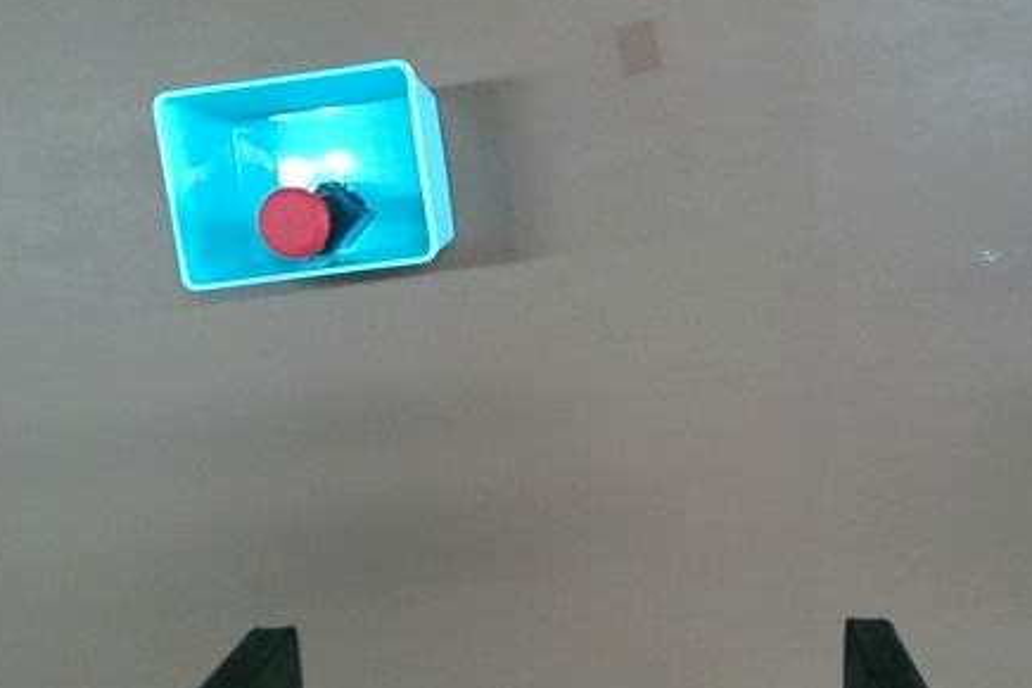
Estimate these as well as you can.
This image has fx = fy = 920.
(1) width of the red button near (292, 214), in centimetres?
Solution: 3.9
